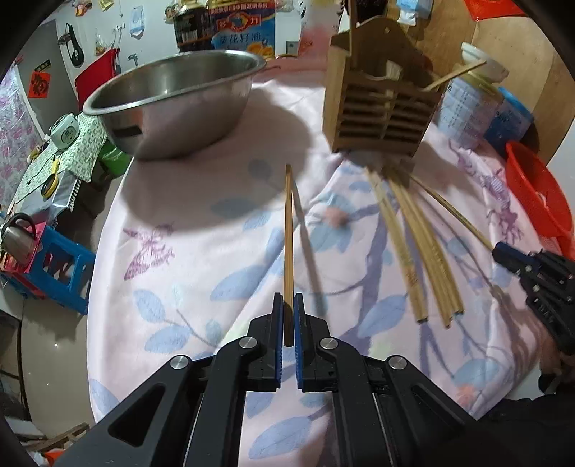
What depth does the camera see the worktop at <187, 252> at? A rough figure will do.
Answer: Maybe 20 centimetres.
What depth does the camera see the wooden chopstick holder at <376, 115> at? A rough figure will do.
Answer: Maybe 23 centimetres.
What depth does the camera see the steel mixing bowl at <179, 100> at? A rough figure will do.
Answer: Maybe 16 centimetres.
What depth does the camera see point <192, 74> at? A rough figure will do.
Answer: Maybe 30 centimetres.
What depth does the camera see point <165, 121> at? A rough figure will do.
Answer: Maybe 18 centimetres.
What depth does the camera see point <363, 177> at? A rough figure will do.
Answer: Maybe 26 centimetres.
